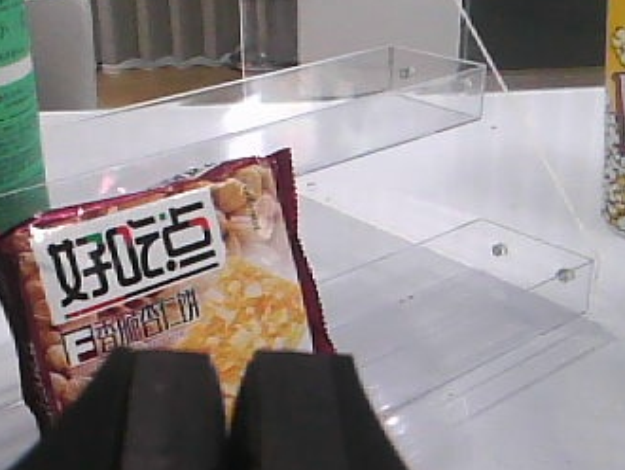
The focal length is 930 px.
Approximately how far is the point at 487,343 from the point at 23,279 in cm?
26.7

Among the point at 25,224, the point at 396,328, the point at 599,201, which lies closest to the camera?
the point at 25,224

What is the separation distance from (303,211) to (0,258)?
364 millimetres

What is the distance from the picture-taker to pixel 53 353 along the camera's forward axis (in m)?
0.343

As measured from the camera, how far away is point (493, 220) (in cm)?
65.9

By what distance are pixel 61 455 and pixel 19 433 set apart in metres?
0.372

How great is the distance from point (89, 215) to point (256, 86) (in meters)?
0.180

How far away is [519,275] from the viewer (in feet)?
1.898

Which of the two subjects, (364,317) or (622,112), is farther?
(622,112)

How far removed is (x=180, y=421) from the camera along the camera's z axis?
0.325 feet

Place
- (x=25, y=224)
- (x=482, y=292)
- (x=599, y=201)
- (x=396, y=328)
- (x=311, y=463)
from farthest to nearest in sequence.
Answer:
(x=599, y=201), (x=482, y=292), (x=396, y=328), (x=25, y=224), (x=311, y=463)

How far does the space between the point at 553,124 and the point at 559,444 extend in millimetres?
474

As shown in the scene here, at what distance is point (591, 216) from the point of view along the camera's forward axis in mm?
656

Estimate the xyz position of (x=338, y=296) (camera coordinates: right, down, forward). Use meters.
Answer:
(0.015, 0.037, 0.558)

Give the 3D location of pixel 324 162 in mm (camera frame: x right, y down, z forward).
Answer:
(6, -38, 479)

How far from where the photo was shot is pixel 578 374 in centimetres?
48.1

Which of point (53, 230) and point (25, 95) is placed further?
point (25, 95)

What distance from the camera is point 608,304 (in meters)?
0.546

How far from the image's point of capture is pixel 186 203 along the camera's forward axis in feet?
1.232

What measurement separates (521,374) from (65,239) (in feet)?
0.822

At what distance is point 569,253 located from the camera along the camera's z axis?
0.603 m

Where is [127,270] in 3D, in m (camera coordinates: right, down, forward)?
(-0.072, 0.014, 0.358)

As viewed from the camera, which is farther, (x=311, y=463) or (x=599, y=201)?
(x=599, y=201)
